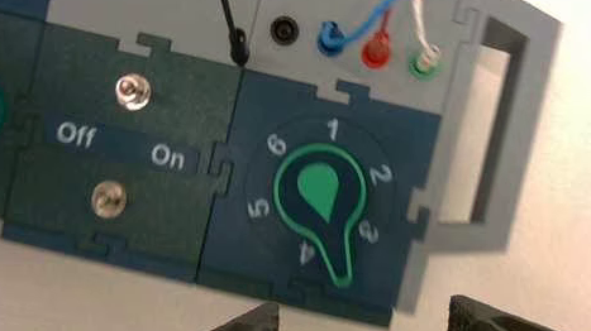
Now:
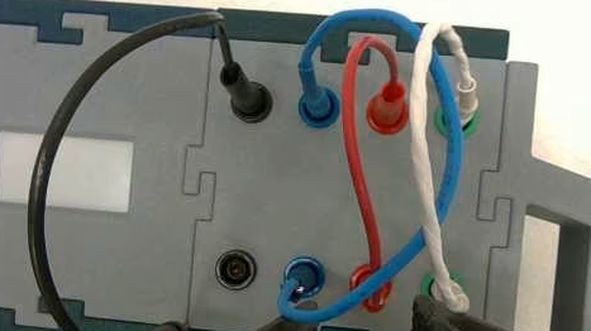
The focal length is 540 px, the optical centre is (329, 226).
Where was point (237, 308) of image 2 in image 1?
[282, 58]
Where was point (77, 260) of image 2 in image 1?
[171, 10]
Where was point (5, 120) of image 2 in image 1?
out of view
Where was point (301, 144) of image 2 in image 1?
out of view
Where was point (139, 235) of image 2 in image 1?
out of view
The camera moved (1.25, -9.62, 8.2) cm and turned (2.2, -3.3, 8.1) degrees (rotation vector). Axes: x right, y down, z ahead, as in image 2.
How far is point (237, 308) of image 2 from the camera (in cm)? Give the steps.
Same point in image 1: (282, 58)
Lens distortion: small
Corrected for the turn = (282, 58) rotated by (-2.2, 3.3, -8.1) degrees = (292, 87)
Shift in y = 87 − 308 = -221 px
Pixels from centre = 87 − 226 = -139 px
Depth = (focal length × move down − pixels from centre × move ahead) / shift = (540 × (-9.62) − (-139) × 8.2) / (-221) = (-5194.8 − (-1139.8)) / (-221) = -4055 / (-221) = 18.3 cm
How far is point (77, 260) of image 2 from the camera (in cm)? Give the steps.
Same point in image 1: (171, 10)
Lens distortion: small
Corrected for the turn = (171, 10) rotated by (-2.2, 3.3, -8.1) degrees = (180, 58)
Shift in y = 58 − 260 = -202 px
Pixels from centre = 58 − 226 = -168 px
Depth = (focal length × move down − pixels from centre × move ahead) / shift = (540 × (-9.62) − (-168) × 8.2) / (-202) = (-5194.8 − (-1377.6)) / (-202) = -3817.2 / (-202) = 18.9 cm
